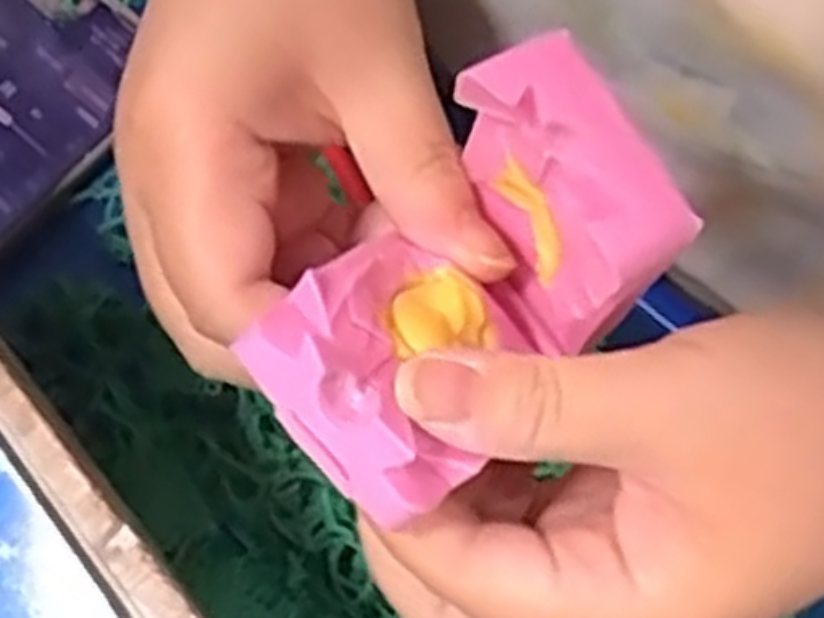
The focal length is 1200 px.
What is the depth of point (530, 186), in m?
0.195
